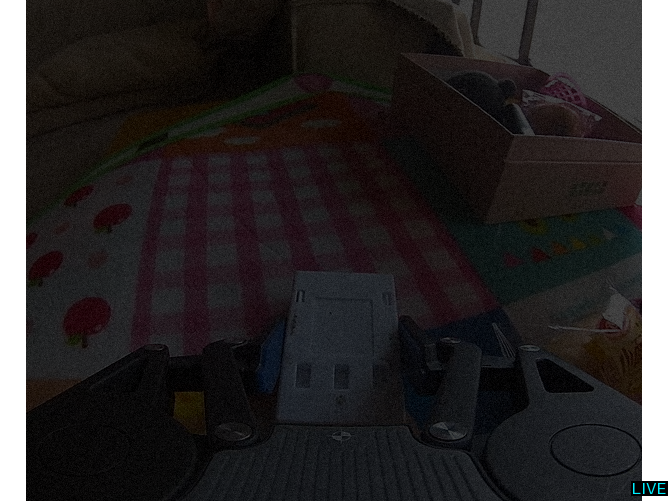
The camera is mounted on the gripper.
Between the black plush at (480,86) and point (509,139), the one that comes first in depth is point (509,139).
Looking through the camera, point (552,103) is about 27 centimetres away.
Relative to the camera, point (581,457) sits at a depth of 5 centimetres.
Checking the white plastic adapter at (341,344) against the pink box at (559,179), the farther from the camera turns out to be the pink box.
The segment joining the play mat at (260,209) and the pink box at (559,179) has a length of 21 centimetres.
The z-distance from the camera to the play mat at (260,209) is 24 centimetres.
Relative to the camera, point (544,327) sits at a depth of 17 centimetres.
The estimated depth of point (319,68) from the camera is 42 centimetres.
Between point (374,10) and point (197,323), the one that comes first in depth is point (197,323).
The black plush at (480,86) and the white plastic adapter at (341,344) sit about 25 centimetres from each other.
